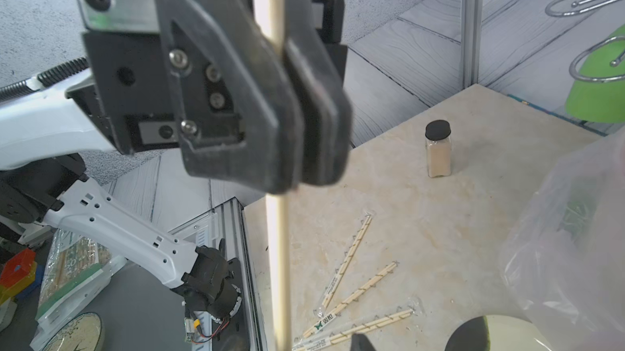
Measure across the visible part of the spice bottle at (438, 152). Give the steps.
True size ≈ 10.6 cm
Edges: (437, 120), (439, 176)
Apparent size = √((439 - 437)² + (176 - 120)²) = 56 px
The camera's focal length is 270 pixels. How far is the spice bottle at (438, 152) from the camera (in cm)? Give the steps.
Distance = focal length × true size / apparent size = 270 × 10.6 / 56 = 51.1 cm
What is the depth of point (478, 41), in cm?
65.1
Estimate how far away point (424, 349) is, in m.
0.371
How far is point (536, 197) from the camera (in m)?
0.225
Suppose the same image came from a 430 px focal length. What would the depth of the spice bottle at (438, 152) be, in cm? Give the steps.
Distance = focal length × true size / apparent size = 430 × 10.6 / 56 = 81.4 cm
